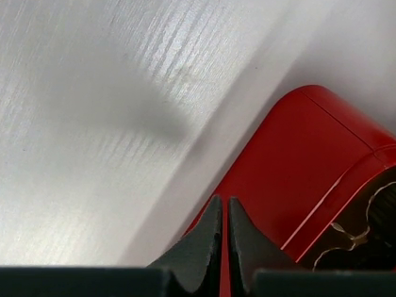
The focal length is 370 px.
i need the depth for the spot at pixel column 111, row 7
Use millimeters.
122 mm.

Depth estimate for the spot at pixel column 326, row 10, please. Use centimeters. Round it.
15 cm.

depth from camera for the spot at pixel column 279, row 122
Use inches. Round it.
6 in.

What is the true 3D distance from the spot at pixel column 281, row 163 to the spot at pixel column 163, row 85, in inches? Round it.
2 in.

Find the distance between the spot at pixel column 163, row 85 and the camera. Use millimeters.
142 mm.

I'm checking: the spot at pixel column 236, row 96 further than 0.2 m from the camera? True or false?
False.

